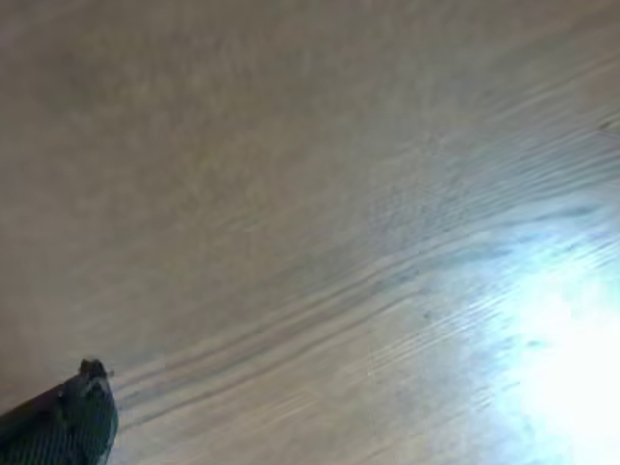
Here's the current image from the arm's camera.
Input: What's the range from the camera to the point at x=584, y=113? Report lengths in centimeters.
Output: I'd estimate 23.8 centimetres.
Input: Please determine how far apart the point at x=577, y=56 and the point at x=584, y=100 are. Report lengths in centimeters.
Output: They're about 2.2 centimetres apart.
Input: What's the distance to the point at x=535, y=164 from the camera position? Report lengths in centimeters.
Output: The camera is 24.2 centimetres from the point at x=535, y=164.
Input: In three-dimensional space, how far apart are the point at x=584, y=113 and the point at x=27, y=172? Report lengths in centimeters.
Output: Straight line: 25.3 centimetres.
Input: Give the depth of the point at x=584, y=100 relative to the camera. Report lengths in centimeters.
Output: It's about 23.6 centimetres away.
